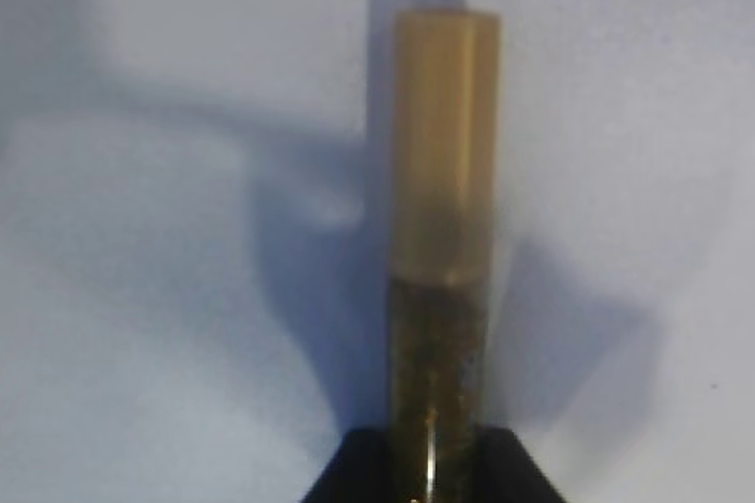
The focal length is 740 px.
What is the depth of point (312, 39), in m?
0.09
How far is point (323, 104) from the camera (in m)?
0.09
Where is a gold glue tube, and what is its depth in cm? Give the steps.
Pixel: (442, 326)
Edges: (389, 340), (483, 342)
Size in the image = √((483 − 389)² + (342 − 340)²) = 94 px
Physical size ≈ 1.3 cm
Depth = focal length × physical size / size in the image = 740 × 1.3 / 94 = 10.2 cm
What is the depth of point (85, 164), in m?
0.10
